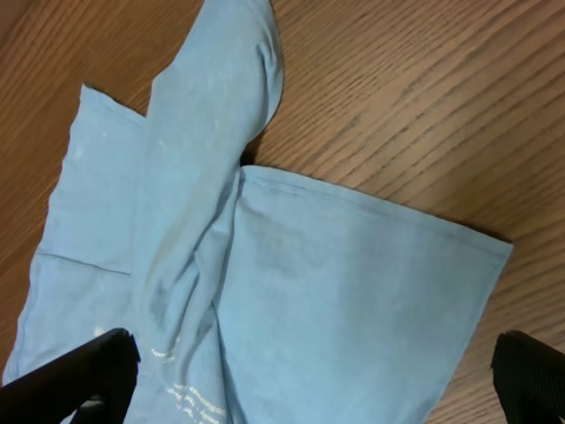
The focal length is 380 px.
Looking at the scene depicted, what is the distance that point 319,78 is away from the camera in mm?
266

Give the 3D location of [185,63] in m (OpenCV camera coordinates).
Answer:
(-0.072, -0.112, 0.293)

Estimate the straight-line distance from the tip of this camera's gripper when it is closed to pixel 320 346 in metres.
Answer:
0.21

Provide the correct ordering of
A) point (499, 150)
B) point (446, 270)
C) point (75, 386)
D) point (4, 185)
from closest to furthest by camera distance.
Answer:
point (75, 386), point (499, 150), point (446, 270), point (4, 185)

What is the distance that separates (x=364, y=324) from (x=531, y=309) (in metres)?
0.11

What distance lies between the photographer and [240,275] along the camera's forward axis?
12.19 inches

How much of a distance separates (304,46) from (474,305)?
213 mm

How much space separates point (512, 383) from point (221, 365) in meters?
0.27

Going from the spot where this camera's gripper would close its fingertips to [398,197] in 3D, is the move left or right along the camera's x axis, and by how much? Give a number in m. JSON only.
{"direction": "right", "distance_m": 0.072}

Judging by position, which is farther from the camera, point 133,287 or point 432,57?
point 133,287

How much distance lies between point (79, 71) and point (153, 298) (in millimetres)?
210

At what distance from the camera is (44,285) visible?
398 mm

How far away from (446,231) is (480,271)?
0.03 metres

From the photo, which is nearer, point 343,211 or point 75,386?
point 75,386

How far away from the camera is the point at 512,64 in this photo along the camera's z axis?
0.22m

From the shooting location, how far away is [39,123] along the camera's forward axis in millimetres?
374

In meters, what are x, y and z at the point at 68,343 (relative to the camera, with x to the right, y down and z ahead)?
(-0.211, 0.131, 0.397)

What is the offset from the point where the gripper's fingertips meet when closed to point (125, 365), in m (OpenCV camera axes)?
(-0.045, 0.002, -0.001)

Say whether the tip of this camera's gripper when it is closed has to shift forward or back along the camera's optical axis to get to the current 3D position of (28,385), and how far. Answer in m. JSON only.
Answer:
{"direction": "back", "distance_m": 0.027}

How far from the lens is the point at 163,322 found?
1.046 ft

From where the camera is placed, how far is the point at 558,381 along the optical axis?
67 millimetres

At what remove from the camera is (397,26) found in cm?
24.2

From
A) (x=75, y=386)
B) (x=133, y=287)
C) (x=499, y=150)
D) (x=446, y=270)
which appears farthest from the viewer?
(x=133, y=287)

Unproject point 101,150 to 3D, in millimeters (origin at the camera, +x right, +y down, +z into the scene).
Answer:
(-158, -54, 349)

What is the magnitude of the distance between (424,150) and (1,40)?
0.40 m

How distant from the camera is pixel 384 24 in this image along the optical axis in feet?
0.80

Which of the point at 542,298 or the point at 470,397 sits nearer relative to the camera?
the point at 542,298
